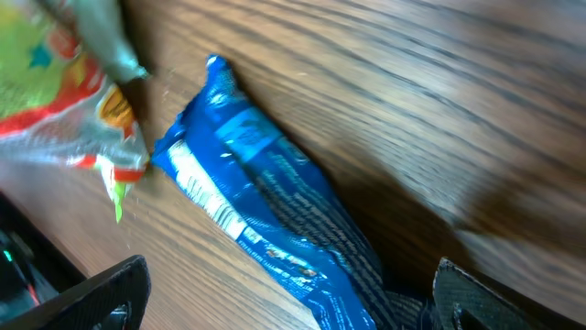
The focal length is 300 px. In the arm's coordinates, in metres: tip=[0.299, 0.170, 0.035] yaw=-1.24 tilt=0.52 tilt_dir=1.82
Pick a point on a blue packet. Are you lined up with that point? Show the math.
Blue packet: at (239, 169)
Going straight down, the gripper lands at: (315, 240)
Error right in the picture ≈ -0.035 m
Error up in the picture ≈ 0.021 m
Picture right, in the arm's axes = (cos(yaw), sin(yaw)) = (cos(-1.24), sin(-1.24)) = (0.325, -0.946)
Picture up, in the arm's axes = (-sin(yaw), cos(yaw)) = (0.946, 0.325)
Move = error right · picture right + error up · picture up = -0.035 · (0.325, -0.946) + 0.021 · (0.946, 0.325) = (0.008, 0.040) m
New position = tip + move = (0.299, 0.170) + (0.008, 0.040) = (0.307, 0.210) m
Length of the move = √(0.008² + 0.040²) = 0.041 m
Lined up (within 0.02 m)? 0.041 ≥ 0.02, so no
